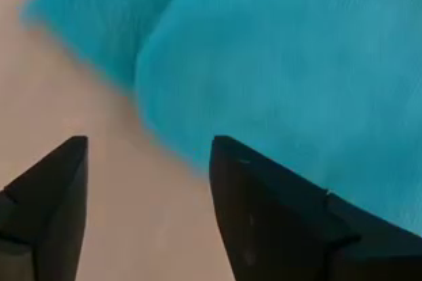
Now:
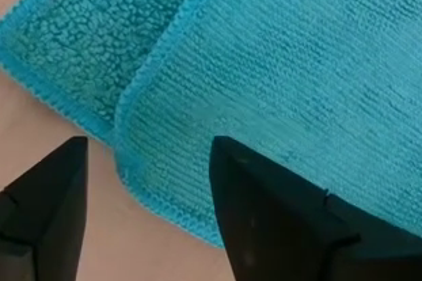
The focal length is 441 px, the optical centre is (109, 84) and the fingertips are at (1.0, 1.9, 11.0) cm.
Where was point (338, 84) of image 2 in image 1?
[318, 44]
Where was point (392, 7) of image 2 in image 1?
out of view
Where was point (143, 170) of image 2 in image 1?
[159, 112]
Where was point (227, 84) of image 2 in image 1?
[227, 43]
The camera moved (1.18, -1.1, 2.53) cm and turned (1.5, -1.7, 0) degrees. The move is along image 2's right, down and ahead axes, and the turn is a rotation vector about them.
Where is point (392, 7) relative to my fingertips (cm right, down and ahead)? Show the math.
Same point in image 1: out of view, so can't triangulate
Depth by eye ≈ 13.2 cm
Right of the camera = (x - centre x) × depth / focal length = (392 - 109) × 13.2 / 441 = 8.5 cm
Down from the camera = (y - centre y) × depth / focal length = (7 - 84) × 13.2 / 441 = -2.3 cm
From the fingertips = (right, down, depth) - fingertips = (8.5, -2.3, 13.2) - (1.0, 1.9, 11.0) = (7.5, -4.2, 2.2) cm
Would the fingertips close on that exact spot? no
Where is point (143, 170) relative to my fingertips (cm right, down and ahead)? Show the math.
Same point in image 1: (159, 112)
Lens distortion: small
Without the rotation = (159, 112) rotated by (-1.5, 1.7, 0) degrees = (172, 124)
Shift in y = 124 - 170 = -46 px
Pixels from centre = 124 - 84 = 40 px
Depth = (focal length × move down - pixels from centre × move ahead) / shift = (441 × (-1.1) - 40 × 2.53) / (-46) = (-485.1 - 101.2) / (-46) = -586.3 / (-46) = 12.7 cm
Right of the camera = (x - centre x) × depth / focal length = (143 - 109) × 12.7 / 441 = 1.0 cm
Down from the camera = (y - centre y) × depth / focal length = (170 - 84) × 12.7 / 441 = 2.5 cm
From the fingertips = (right, down, depth) - fingertips = (1.0, 2.5, 12.7) - (1.0, 1.9, 11.0) = (0.0, 0.6, 1.7) cm
Would the fingertips close on that exact spot? maybe
